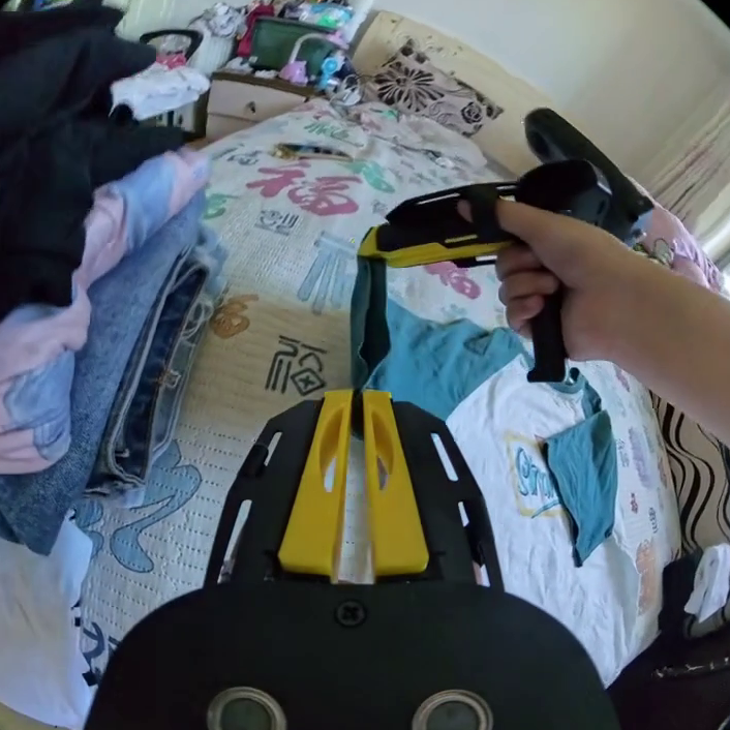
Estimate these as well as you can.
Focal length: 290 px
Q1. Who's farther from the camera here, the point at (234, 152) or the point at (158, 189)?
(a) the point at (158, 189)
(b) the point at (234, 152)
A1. b

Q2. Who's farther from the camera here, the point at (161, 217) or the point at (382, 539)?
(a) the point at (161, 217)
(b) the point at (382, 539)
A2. a

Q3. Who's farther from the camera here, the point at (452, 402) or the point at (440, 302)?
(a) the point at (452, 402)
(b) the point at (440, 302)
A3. b

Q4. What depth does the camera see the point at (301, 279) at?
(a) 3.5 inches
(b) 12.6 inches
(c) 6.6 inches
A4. b

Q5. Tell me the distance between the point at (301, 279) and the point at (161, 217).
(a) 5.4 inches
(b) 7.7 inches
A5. b

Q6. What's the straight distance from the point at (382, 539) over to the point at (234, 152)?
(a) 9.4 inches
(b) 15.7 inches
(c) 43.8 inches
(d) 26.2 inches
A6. d

